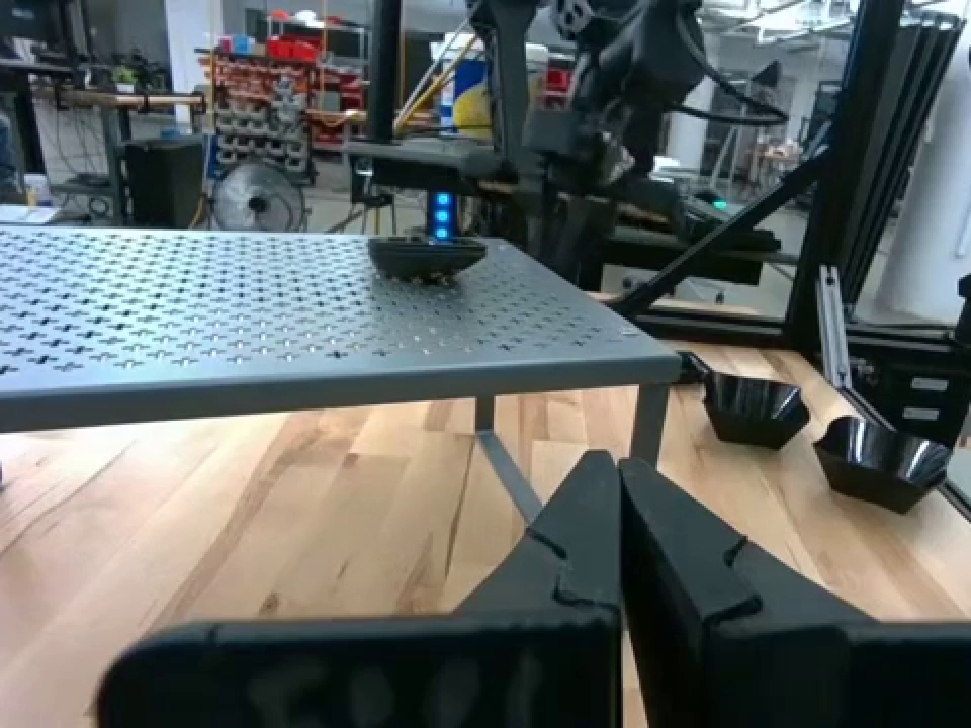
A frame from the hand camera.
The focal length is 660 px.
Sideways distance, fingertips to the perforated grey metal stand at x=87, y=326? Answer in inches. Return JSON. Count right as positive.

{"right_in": -7.2}

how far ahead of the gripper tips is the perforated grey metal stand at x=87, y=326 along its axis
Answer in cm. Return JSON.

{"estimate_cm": 12.9}

